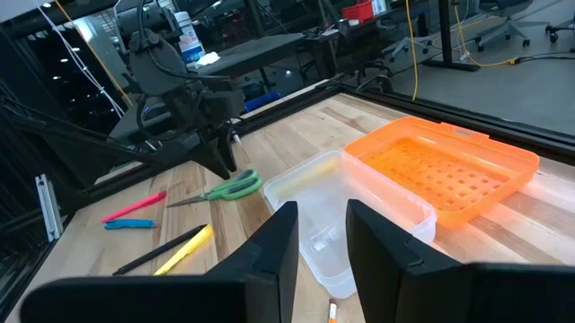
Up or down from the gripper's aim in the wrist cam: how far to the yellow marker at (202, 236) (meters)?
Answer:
down by 0.194 m
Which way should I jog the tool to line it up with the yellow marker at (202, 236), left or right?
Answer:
left
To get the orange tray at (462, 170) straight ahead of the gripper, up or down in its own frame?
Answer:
down
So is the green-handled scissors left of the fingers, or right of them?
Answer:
left
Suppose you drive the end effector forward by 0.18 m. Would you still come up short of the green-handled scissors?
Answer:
yes
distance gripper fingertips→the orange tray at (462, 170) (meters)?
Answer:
0.329 m
